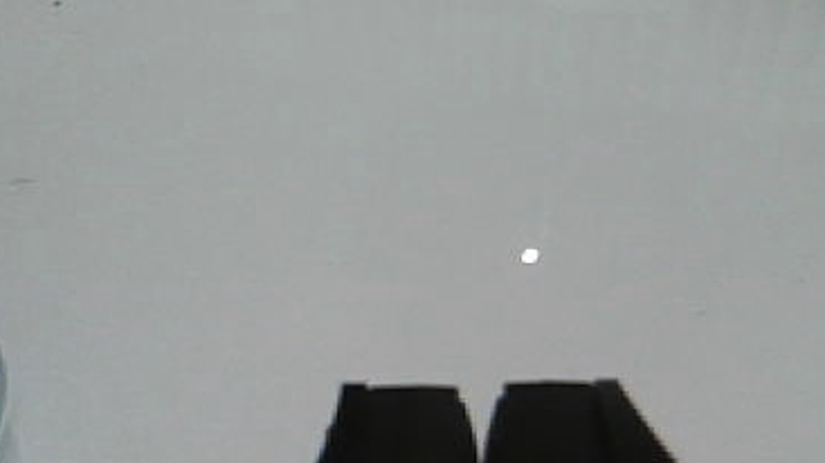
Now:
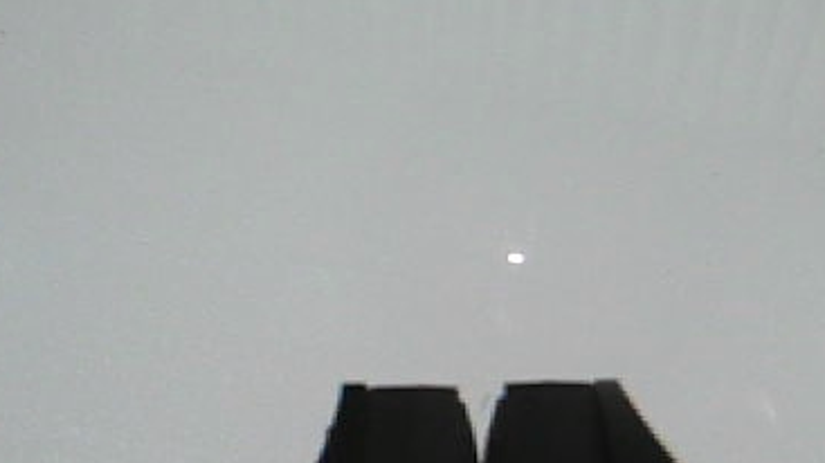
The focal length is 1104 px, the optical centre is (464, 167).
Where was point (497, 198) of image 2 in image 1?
[497, 350]
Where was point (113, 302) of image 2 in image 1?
out of view
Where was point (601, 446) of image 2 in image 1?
on the gripper
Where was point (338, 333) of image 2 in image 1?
out of view
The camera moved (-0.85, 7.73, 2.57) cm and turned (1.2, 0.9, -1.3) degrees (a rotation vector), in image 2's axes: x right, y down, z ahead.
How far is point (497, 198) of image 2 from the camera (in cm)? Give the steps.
Match in image 1: (497, 350)
Lens distortion: small
Without the rotation = (497, 350) rotated by (-1.2, -0.9, 1.3) degrees = (475, 374)
Disparity in y = 374 - 198 = 176 px
Pixels from centre = 374 - 167 = 207 px
Depth = (focal length · move down - pixels from centre · move ahead) / disparity = (1104 · 7.73 - 207 · 2.57) / 176 = (8533.92 - 531.99) / 176 = 8001.93 / 176 = 45.5 cm
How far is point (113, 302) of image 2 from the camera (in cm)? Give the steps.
Match in image 1: out of view, so can't triangulate
Estimated depth ≈ 37.6 cm
